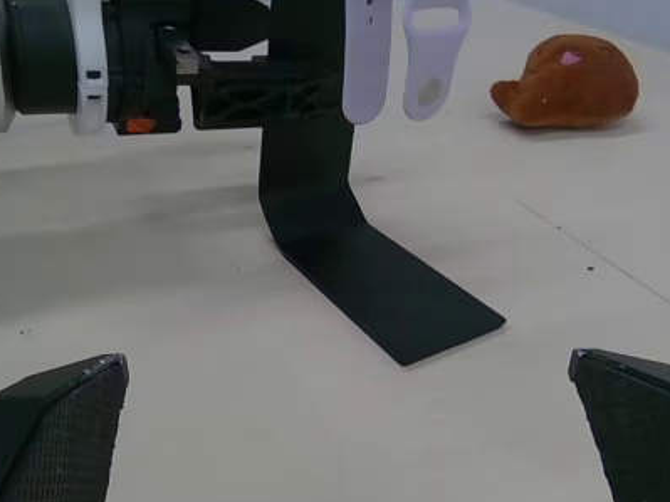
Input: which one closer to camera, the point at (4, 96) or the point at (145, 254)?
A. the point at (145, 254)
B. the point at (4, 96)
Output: B
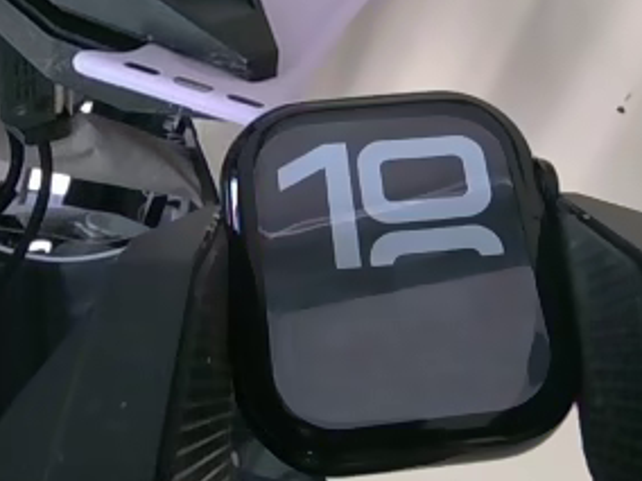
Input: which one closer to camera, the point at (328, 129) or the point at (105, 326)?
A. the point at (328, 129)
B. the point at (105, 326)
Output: B
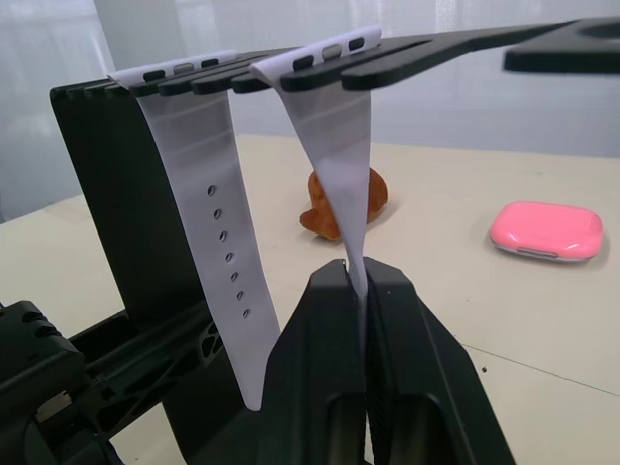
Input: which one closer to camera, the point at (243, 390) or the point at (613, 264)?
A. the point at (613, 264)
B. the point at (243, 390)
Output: B
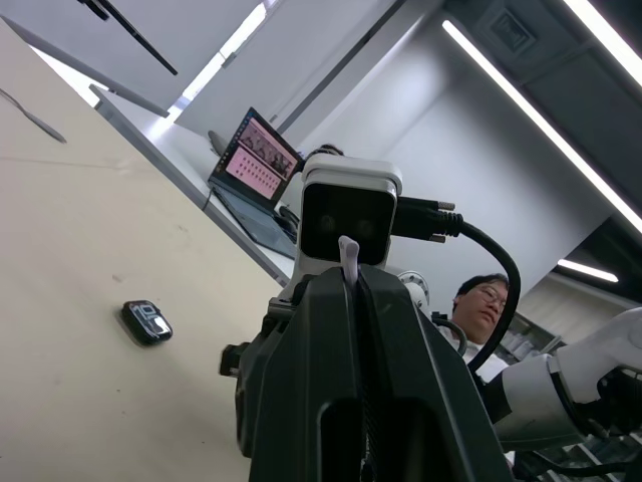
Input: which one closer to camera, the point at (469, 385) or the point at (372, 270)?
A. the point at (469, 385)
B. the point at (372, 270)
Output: A
